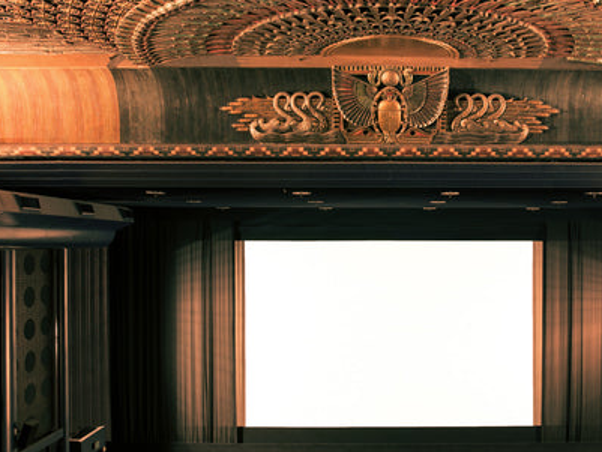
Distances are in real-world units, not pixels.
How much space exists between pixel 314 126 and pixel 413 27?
2.60 m

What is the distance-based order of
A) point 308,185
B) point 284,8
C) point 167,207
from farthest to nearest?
point 167,207
point 308,185
point 284,8

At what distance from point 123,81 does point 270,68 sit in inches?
55.7

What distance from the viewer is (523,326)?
11.0 meters

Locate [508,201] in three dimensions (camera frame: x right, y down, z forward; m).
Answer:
(2.90, -0.33, 7.53)

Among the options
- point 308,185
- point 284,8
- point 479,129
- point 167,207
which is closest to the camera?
point 284,8

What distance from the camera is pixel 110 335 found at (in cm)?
1218

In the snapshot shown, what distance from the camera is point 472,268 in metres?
11.0

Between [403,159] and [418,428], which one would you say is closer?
[403,159]

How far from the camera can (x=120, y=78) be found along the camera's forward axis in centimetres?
553

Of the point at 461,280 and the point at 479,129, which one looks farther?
the point at 461,280

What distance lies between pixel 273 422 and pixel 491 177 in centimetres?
787

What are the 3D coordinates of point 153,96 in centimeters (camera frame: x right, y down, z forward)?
(-139, -127, 562)

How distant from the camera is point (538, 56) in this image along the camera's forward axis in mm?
3404

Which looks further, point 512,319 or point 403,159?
point 512,319

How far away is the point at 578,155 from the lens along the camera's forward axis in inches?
206

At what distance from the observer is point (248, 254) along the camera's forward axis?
1166 centimetres

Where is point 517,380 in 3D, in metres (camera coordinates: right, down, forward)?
(4.32, 3.07, 11.07)

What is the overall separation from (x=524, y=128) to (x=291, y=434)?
853 centimetres

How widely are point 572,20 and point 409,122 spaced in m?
2.53

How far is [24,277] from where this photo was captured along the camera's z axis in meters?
9.27

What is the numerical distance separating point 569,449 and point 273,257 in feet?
22.6

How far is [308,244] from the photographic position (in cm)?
1147
